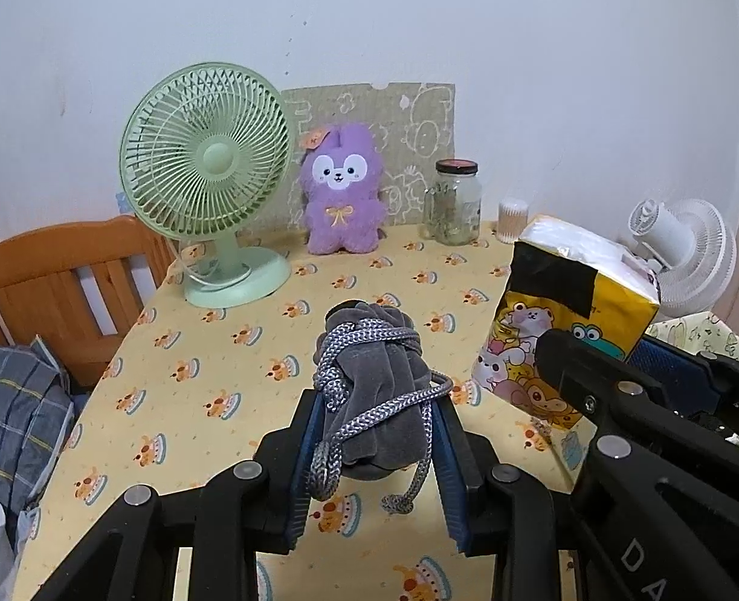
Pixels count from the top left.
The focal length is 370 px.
[INFO] estimated 3D distance, the green fan seen at column 206, row 173 to the grey drawstring pouch seen at column 378, row 396: 14.0 in
[INFO] the green fan seen at column 206, row 173 depth estimate: 14.3 in
[INFO] the grey drawstring pouch seen at column 378, row 396/the desk seen at column 224, row 366 farther from lens: the desk
[INFO] the spot at column 485, row 406 depth estimate: 12.6 in
[INFO] range to the spot at column 75, row 285: 26.4 in
